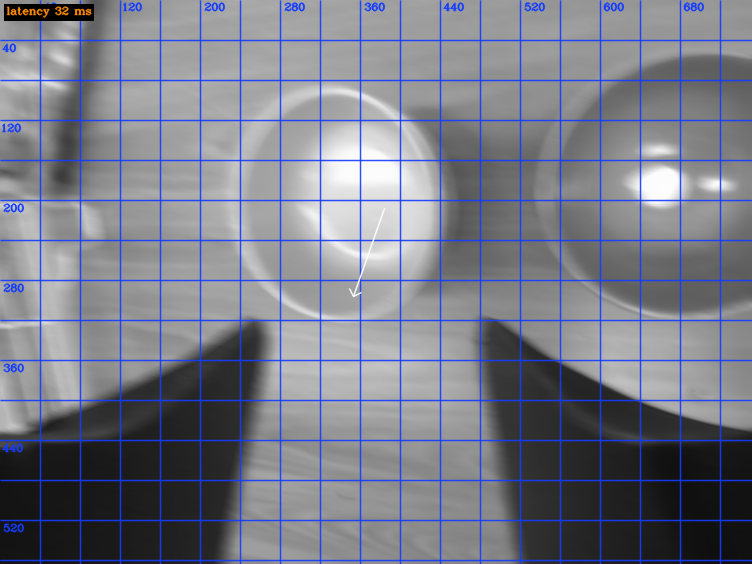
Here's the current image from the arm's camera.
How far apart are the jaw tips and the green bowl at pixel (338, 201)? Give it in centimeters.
That's about 14.9 cm.
